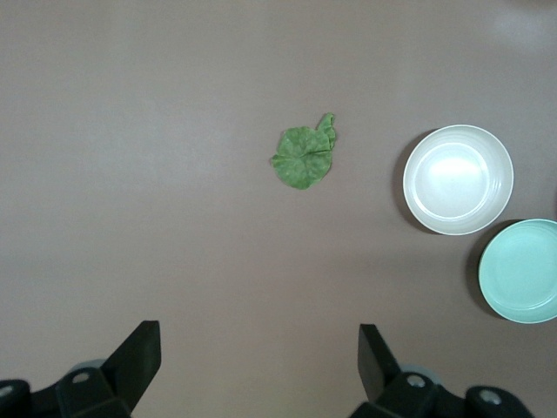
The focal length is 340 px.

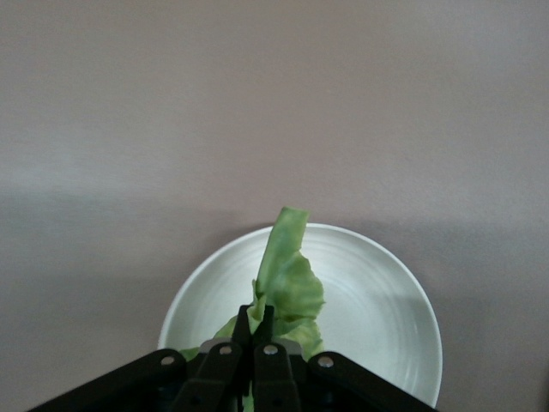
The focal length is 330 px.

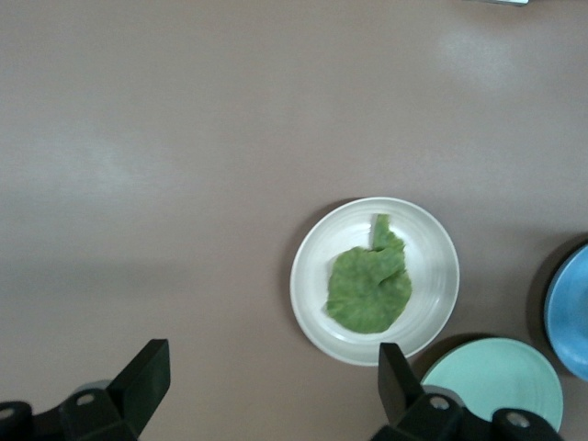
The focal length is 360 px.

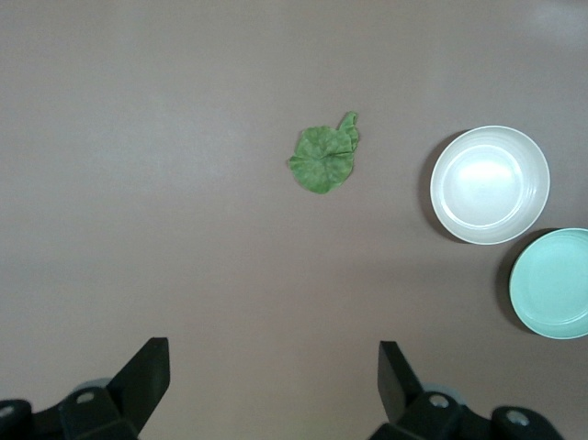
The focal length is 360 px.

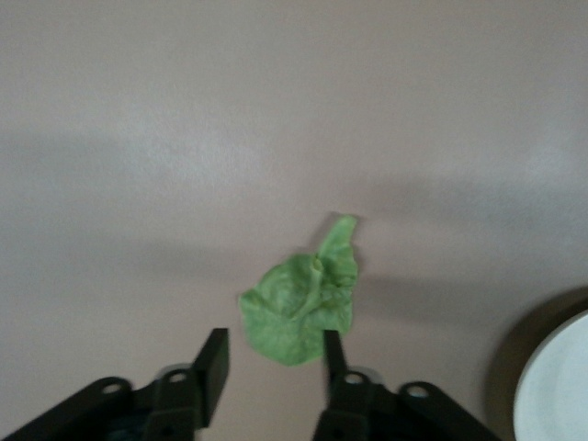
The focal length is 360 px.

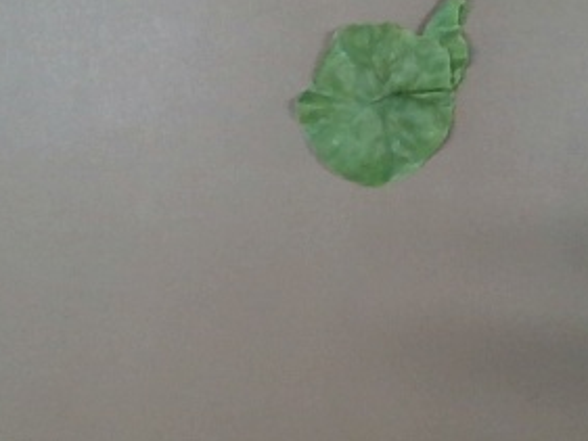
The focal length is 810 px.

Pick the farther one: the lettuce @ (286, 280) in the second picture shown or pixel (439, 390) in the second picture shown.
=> Pixel (439, 390) in the second picture shown
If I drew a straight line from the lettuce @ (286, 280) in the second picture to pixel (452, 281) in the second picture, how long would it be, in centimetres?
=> 17.3 cm
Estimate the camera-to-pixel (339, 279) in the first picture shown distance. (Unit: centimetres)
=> 64.8 cm
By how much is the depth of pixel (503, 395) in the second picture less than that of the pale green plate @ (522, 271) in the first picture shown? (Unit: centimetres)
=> 37.2 cm
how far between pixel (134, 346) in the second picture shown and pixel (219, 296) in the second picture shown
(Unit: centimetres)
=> 7.9 cm
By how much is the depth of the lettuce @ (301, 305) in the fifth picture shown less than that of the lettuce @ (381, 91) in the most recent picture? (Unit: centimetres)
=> 25.8 cm
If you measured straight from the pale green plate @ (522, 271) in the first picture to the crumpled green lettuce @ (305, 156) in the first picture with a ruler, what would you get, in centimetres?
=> 46.8 cm
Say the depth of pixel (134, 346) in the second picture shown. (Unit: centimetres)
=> 25.0 cm
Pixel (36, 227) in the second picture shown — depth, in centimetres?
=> 24.6 cm
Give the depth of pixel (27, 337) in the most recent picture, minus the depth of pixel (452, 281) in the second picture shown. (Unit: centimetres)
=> 33.5 cm
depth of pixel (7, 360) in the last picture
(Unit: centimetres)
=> 59.9 cm
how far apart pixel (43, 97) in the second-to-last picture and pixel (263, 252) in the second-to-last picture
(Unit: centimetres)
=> 23.2 cm
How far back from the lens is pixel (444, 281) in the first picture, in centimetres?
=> 64.7 cm
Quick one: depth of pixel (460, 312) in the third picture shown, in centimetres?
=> 44.9 cm
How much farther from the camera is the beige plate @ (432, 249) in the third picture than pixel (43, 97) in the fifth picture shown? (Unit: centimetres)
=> 11.7 cm
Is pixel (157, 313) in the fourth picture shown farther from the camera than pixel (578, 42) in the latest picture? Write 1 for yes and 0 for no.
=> 1
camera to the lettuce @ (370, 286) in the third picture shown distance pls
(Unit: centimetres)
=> 41.6 cm
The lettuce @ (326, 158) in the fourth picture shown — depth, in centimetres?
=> 60.8 cm
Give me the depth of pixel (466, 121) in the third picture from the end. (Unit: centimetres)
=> 60.0 cm
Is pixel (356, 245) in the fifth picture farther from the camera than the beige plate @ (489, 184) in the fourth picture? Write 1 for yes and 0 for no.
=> 0
